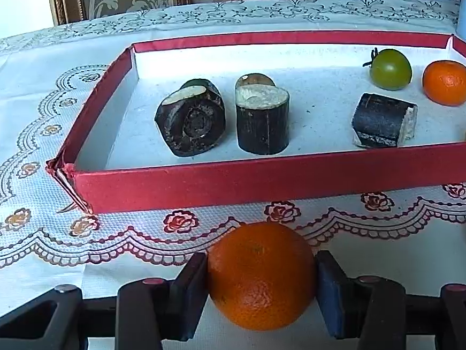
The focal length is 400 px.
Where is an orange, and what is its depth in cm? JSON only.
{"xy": [261, 274], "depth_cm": 13.0}
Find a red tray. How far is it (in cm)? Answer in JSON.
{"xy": [319, 179], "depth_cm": 20.3}
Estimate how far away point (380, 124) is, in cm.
22.6
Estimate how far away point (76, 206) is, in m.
0.211
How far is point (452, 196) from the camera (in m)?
0.212
